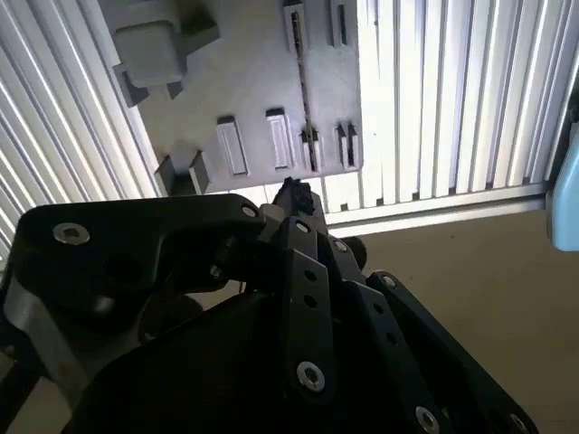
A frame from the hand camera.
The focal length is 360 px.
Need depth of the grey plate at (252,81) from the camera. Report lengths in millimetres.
around 320mm

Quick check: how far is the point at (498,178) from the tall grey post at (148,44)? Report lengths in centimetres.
around 36.3cm

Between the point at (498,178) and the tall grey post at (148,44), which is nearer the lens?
the tall grey post at (148,44)

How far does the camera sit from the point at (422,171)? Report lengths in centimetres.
around 37.8cm

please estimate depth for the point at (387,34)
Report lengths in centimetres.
around 30.8cm

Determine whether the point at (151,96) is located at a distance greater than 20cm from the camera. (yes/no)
yes

